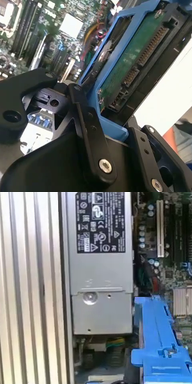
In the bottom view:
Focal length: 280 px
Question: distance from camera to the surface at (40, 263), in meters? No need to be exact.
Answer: about 0.50 meters

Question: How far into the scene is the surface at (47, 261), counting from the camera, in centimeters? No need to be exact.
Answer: about 49 centimeters

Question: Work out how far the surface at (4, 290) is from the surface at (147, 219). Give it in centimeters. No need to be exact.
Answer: about 27 centimeters

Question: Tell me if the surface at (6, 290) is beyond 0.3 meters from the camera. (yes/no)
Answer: yes

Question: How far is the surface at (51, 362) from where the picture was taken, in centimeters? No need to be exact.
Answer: about 51 centimeters

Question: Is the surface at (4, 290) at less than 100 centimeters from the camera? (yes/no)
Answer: yes

